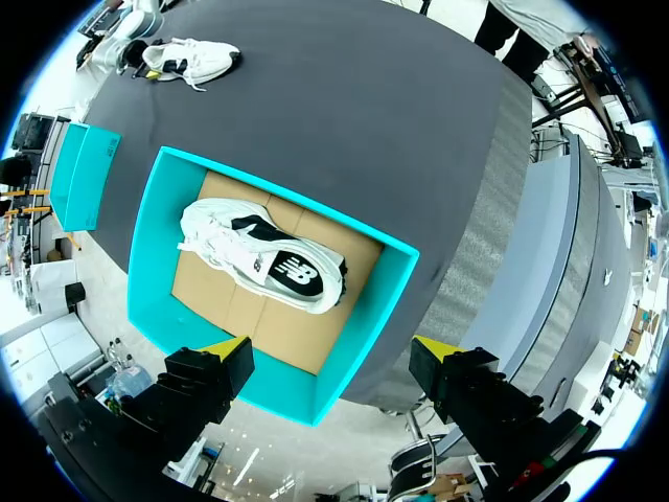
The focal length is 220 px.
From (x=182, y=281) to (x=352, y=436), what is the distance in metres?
1.751

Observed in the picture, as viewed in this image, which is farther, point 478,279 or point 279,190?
point 478,279

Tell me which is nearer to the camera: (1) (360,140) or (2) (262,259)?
(2) (262,259)

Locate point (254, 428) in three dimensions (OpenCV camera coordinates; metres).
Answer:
(-0.658, 1.444, 1.351)

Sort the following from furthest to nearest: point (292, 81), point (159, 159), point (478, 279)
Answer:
point (478, 279) > point (292, 81) > point (159, 159)

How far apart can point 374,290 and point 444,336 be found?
0.223m

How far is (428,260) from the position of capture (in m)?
0.367

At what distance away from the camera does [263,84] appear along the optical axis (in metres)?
0.326

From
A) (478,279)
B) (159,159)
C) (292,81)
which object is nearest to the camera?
(159,159)

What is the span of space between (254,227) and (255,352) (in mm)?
245

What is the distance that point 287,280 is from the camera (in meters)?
0.320

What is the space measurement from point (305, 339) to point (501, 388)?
36.7 cm

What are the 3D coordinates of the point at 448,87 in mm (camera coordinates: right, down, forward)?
(248, -361, 319)

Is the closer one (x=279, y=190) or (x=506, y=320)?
(x=279, y=190)

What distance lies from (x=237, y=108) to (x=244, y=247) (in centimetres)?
29.7

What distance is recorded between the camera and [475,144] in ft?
1.101

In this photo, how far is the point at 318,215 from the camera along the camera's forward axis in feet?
1.167

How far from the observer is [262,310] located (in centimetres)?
37.9

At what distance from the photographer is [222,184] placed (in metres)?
0.352

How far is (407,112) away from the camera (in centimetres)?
33.2

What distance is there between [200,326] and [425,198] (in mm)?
480

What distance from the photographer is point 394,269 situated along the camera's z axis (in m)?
0.265

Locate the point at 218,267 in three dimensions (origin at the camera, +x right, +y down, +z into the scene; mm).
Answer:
(-152, 15, 267)
